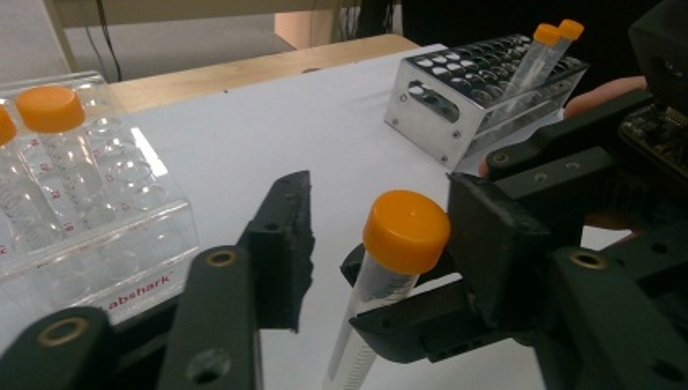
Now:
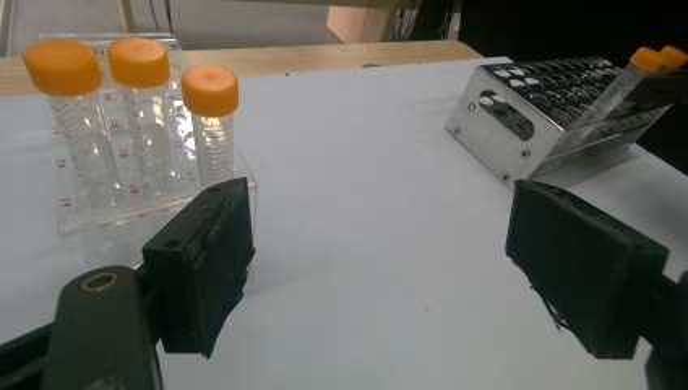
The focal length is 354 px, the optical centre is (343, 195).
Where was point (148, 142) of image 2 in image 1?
[80, 180]
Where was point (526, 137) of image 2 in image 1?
[454, 119]
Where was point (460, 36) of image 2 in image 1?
[403, 27]
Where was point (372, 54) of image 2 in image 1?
[311, 59]
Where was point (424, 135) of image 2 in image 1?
[365, 130]
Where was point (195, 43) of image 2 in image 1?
[143, 67]
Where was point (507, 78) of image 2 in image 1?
[429, 67]
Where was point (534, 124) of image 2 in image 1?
[458, 106]
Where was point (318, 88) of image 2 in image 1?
[258, 100]
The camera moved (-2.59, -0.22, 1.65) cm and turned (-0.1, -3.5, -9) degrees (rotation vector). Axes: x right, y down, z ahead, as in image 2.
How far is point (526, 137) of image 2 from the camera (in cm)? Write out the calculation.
Same point in image 1: (454, 119)
Lens distortion: small
Corrected for the turn = (454, 119) rotated by (0.1, 3.5, 9) degrees = (489, 137)
Parallax in x = 489 - 526 = -37 px
Pixels from centre = 489 - 343 = 146 px
Depth = (focal length × move right - pixels from centre × move ahead) / parallax = (354 × (-2.59) - 146 × 1.65) / (-37) = (-916.86 - 240.9) / (-37) = -1157.76 / (-37) = 31.3 cm
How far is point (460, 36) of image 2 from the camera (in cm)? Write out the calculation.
Same point in image 1: (403, 27)
Lens distortion: small
Corrected for the turn = (403, 27) rotated by (0.1, 3.5, 9) degrees = (452, 37)
Parallax in x = 452 - 460 = -8 px, too small to triangulate
Estimated depth ≈ 144.8 cm
